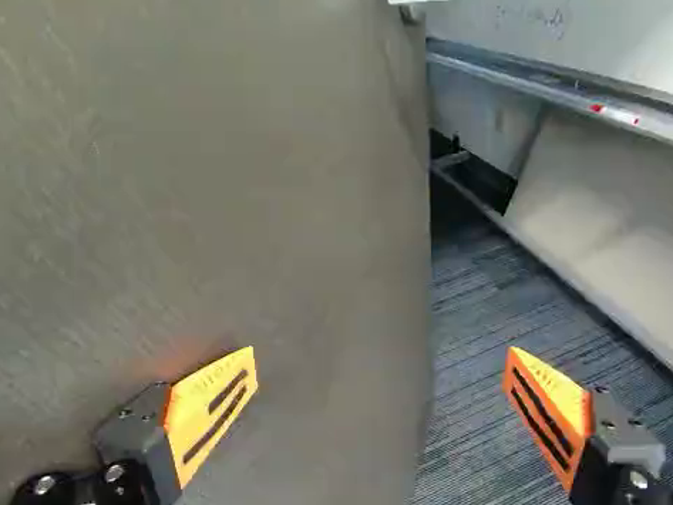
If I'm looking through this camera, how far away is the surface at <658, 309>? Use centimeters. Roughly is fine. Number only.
90
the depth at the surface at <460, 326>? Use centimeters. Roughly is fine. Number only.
117
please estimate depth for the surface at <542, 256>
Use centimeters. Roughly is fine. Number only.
126
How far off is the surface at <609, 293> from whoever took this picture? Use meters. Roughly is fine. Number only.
1.05
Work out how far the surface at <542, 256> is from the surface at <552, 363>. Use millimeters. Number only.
444
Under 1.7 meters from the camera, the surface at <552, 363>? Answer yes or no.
yes
